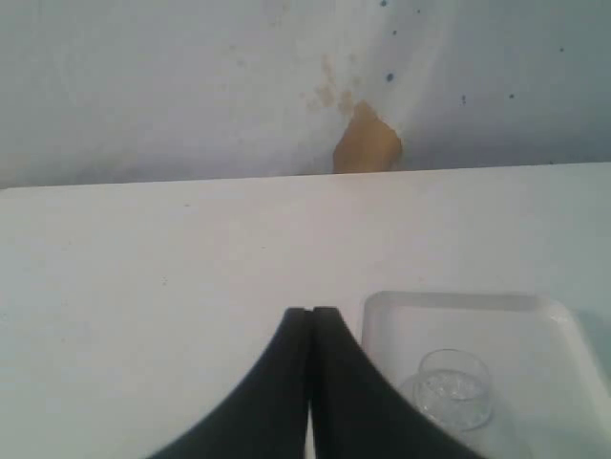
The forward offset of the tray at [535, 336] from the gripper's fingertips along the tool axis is 8.8 inches.
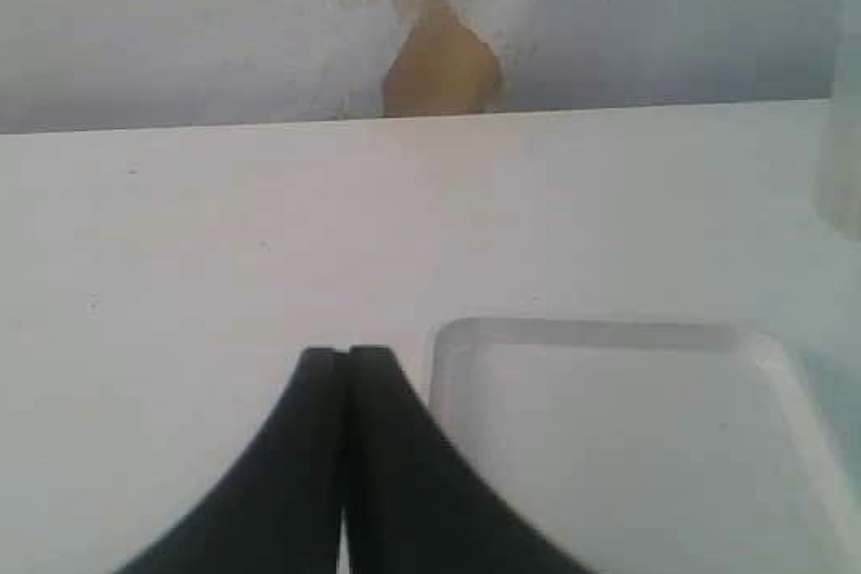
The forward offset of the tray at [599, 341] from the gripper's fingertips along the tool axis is 10.2 inches.
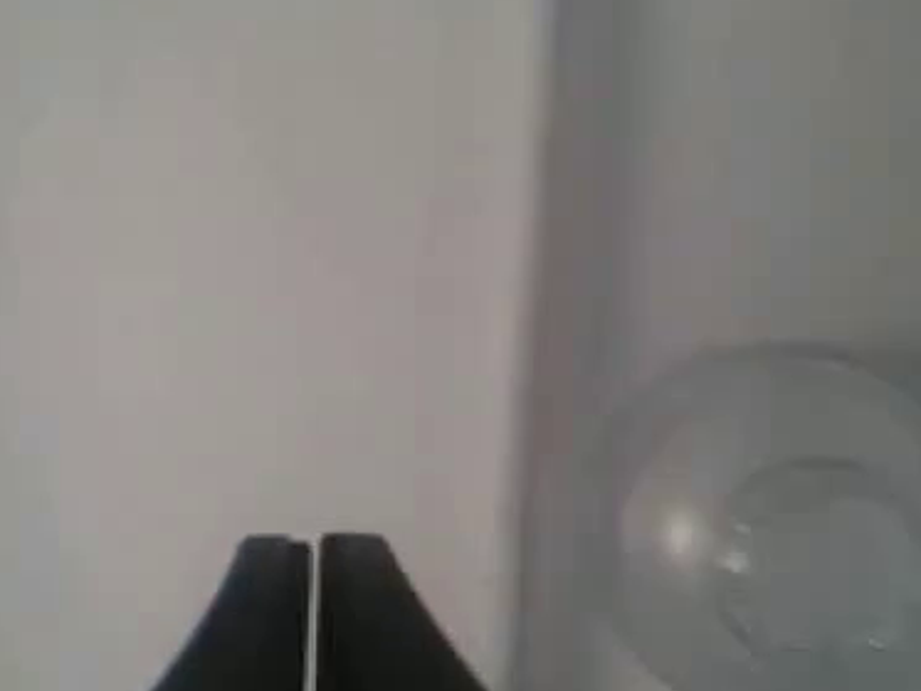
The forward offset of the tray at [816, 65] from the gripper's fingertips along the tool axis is 8.4 inches.
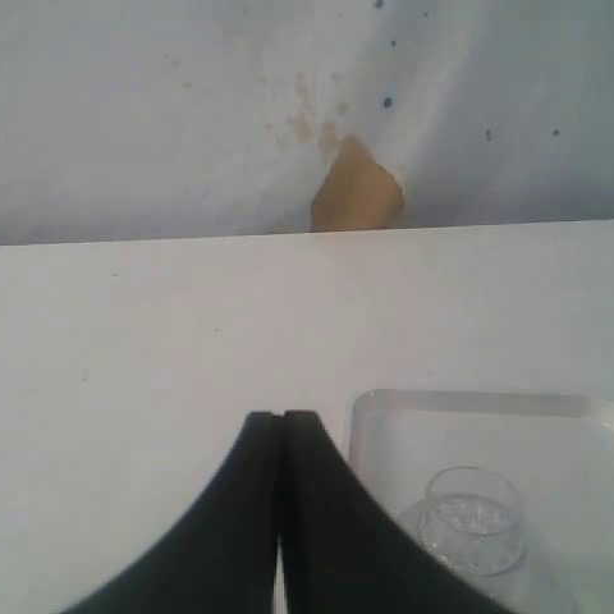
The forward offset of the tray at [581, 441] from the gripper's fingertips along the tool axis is 9.0 inches.
